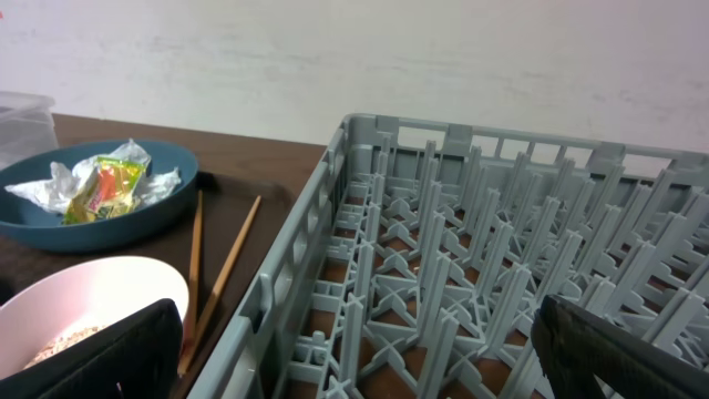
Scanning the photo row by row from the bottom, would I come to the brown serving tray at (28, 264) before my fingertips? No.
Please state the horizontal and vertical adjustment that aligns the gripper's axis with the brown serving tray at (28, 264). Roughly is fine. You'd move 30 centimetres left and 12 centimetres down.
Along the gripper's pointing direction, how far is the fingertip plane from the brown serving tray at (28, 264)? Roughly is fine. 20 centimetres ahead.
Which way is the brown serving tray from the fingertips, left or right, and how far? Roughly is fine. Just about 30 centimetres left.
